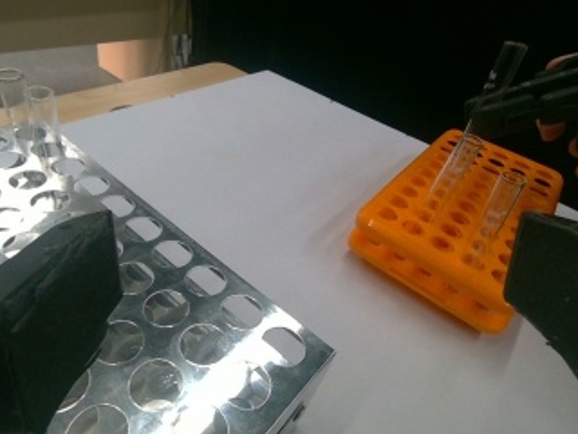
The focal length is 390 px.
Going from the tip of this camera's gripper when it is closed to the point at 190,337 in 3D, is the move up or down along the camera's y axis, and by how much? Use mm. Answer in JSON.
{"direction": "down", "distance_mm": 42}

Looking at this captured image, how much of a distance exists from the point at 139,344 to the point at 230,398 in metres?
0.04

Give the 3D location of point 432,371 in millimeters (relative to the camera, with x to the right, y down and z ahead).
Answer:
(92, 100, 257)

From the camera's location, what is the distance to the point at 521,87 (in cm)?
29.2

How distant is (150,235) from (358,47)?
111.9cm

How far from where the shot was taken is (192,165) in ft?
1.25

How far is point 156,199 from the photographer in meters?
0.33

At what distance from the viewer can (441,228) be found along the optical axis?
301 millimetres

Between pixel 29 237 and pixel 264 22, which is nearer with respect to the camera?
pixel 29 237

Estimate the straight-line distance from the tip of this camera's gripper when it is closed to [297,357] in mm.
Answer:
73

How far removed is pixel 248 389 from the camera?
14.5 cm

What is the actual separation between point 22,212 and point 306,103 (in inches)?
16.92

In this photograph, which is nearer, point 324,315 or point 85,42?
point 324,315

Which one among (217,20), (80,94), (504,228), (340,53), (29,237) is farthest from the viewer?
(217,20)

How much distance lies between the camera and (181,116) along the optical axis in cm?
45.1

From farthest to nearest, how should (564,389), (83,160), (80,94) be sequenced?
(80,94)
(564,389)
(83,160)

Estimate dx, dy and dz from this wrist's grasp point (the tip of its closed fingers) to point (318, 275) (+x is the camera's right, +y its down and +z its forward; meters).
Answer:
(0.018, 0.038, 0.188)

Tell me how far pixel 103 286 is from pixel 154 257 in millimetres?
109

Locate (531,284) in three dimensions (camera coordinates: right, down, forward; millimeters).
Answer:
(54, 15, 89)

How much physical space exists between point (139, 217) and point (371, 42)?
1091 mm

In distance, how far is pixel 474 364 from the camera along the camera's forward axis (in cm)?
26.8

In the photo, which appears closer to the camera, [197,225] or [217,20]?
[197,225]

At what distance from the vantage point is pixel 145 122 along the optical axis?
427mm

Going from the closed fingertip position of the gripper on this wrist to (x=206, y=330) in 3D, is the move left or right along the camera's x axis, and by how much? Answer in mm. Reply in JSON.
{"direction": "left", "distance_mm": 39}

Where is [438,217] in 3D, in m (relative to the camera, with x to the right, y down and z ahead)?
(0.115, 0.001, 0.309)

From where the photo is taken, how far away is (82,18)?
4.654ft

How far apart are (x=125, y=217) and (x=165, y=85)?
1.344ft
